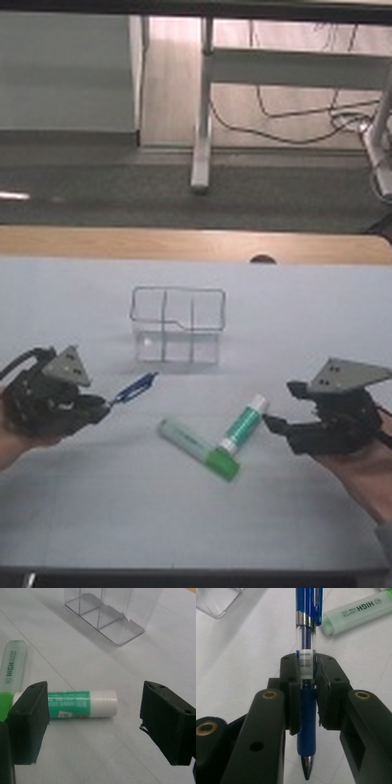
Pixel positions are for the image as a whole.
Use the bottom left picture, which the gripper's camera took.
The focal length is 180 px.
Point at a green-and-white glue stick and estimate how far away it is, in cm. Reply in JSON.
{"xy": [82, 704], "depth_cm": 16.4}
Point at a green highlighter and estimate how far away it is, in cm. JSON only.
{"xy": [7, 682], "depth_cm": 18.6}
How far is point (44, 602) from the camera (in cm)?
29.4
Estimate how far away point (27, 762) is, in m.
0.073
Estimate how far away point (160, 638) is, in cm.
25.1
